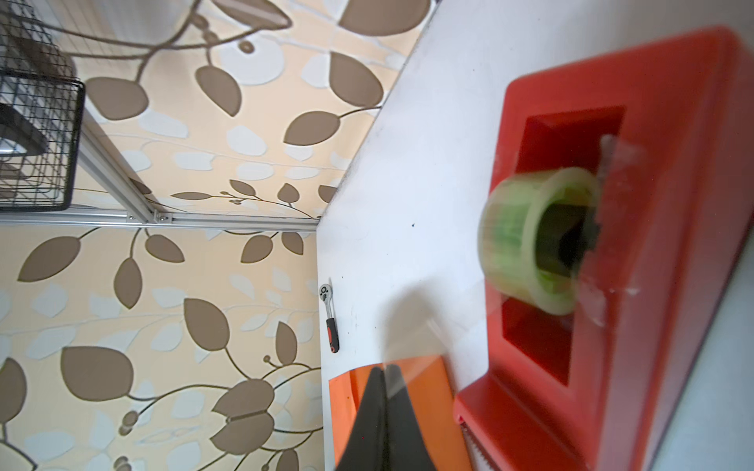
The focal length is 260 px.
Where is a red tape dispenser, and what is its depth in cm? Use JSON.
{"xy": [653, 204], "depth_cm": 6.6}
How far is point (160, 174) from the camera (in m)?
0.525
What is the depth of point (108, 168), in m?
0.459
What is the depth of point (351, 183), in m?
0.500
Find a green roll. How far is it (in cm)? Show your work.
Position in the image: (530, 240)
Edges: (520, 299), (546, 171)
Apparent size = sqrt((546 - 520)^2 + (299 - 171)^2) = 131 px
True size ≈ 4.1 cm
Depth = focal length * true size / apparent size = 260 * 4.1 / 131 = 8.1 cm
